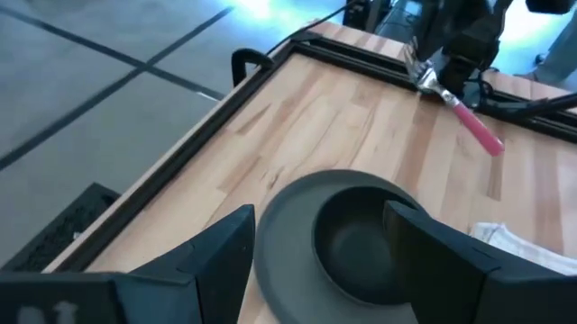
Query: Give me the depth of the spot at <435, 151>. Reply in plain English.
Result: It's about 539 millimetres away.
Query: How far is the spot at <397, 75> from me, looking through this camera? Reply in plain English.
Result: 655 millimetres, roughly.
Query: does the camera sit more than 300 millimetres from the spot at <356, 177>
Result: Yep.
